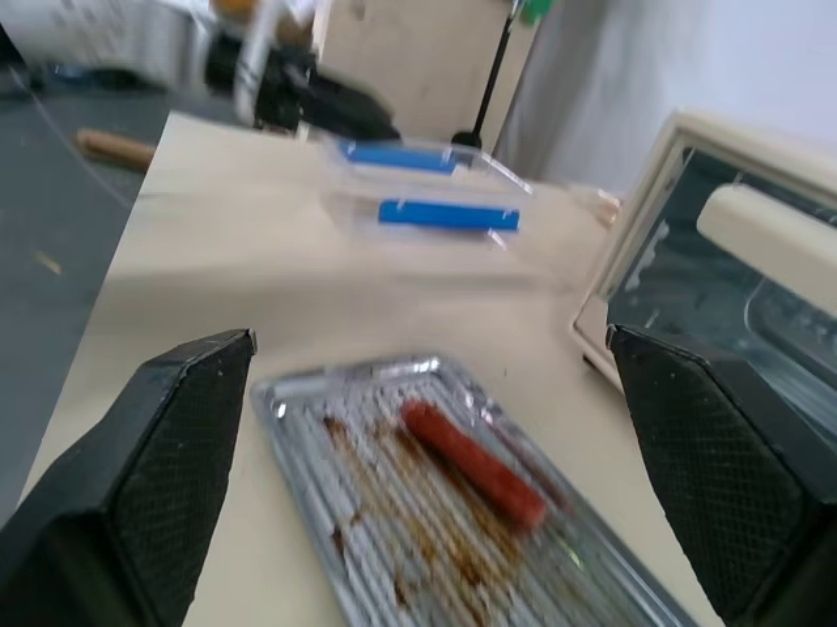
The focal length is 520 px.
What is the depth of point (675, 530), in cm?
7.8
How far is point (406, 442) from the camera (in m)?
0.288
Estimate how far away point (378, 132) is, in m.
0.349
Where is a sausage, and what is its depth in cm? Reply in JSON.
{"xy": [498, 483], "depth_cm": 26.1}
